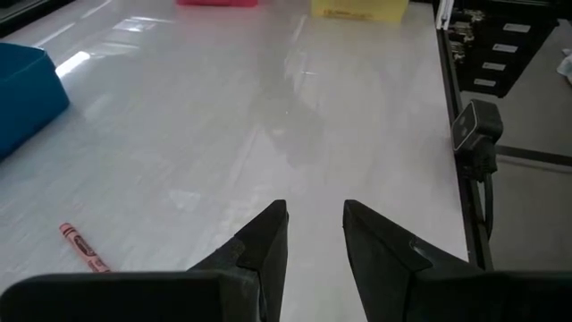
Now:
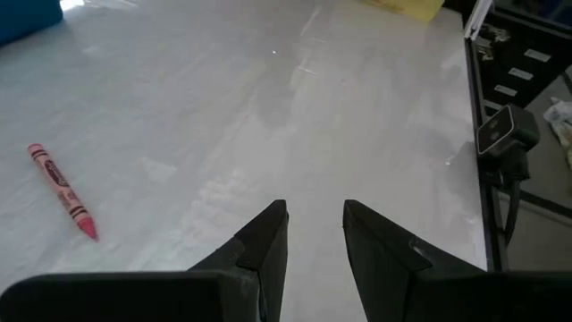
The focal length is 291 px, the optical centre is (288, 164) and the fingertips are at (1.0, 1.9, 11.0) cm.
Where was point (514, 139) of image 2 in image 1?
[479, 134]
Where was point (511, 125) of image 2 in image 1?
[475, 122]
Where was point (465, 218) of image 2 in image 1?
[449, 210]
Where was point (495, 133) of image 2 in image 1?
[464, 129]
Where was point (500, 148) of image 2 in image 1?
[471, 143]
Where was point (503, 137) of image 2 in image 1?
[470, 133]
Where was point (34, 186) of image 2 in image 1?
[69, 260]
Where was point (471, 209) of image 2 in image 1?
[453, 202]
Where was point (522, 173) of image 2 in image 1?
[491, 166]
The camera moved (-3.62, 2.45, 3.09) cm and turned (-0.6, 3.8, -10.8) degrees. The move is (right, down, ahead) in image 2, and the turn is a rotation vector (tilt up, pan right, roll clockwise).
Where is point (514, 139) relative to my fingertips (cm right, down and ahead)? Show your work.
Match in image 1: (479, 134)
Lens distortion: small
Corrected for the turn = (479, 134) rotated by (0.6, -3.8, 10.8) degrees = (455, 165)
Shift in x = 455 - 514 = -59 px
Pixels from centre = 455 - 288 = 167 px
Depth = (focal length × move right - pixels from centre × move ahead) / shift = (291 × (-3.62) - 167 × 3.09) / (-59) = (-1053.42 - 516.03) / (-59) = -1569.45 / (-59) = 26.6 cm
Right of the camera ≈ 21.0 cm
Down from the camera ≈ -2.4 cm
From the fingertips = (right, down, depth) - fingertips = (21.0, -2.4, 26.6) - (1.0, 1.9, 11.0) = (20.0, -4.3, 15.6) cm
Would closing now pinch that exact spot? no
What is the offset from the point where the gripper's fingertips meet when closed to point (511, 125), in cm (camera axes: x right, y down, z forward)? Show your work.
Match in image 1: (475, 122)
Lens distortion: small
Corrected for the turn = (475, 122) rotated by (0.6, -3.8, 10.8) degrees = (454, 153)
Shift in x = 454 - 511 = -57 px
Pixels from centre = 454 - 288 = 166 px
Depth = (focal length × move right - pixels from centre × move ahead) / shift = (291 × (-3.62) - 166 × 3.09) / (-57) = (-1053.42 - 512.94) / (-57) = -1566.36 / (-57) = 27.5 cm
Right of the camera ≈ 21.5 cm
Down from the camera ≈ -3.8 cm
From the fingertips = (right, down, depth) - fingertips = (21.5, -3.8, 27.5) - (1.0, 1.9, 11.0) = (20.5, -5.7, 16.5) cm
Would closing now pinch that exact spot? no
